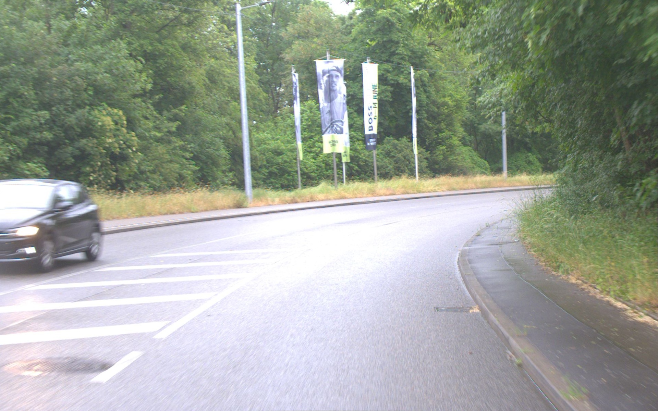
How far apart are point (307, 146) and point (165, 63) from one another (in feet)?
58.6

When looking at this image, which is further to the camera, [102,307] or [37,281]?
[37,281]

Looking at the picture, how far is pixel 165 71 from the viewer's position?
52.9 m

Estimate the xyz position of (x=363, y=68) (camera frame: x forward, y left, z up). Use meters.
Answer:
(78.73, -2.48, 8.85)

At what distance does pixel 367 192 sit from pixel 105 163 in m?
22.7

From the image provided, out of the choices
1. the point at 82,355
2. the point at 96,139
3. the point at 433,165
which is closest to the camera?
the point at 82,355

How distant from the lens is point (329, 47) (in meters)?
76.1

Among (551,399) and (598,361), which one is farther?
(598,361)

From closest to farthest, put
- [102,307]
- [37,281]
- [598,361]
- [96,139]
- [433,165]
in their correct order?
1. [598,361]
2. [102,307]
3. [37,281]
4. [96,139]
5. [433,165]

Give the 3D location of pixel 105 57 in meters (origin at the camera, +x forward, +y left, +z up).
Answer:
(47.42, 8.95, 5.79)

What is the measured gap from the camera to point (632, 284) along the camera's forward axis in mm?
12993

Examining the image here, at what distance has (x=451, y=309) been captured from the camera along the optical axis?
13945mm

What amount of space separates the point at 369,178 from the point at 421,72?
7427 mm

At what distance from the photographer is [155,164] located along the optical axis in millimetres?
47157

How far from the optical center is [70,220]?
19068mm

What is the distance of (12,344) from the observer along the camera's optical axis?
10.4 meters

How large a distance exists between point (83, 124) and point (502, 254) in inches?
948

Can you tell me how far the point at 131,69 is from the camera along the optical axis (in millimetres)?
44883

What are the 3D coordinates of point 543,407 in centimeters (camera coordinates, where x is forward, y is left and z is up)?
(798, -147, -139)

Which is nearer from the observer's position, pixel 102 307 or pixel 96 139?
pixel 102 307

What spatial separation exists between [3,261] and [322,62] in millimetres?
62321

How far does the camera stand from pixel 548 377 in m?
8.60

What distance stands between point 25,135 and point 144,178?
7.64m
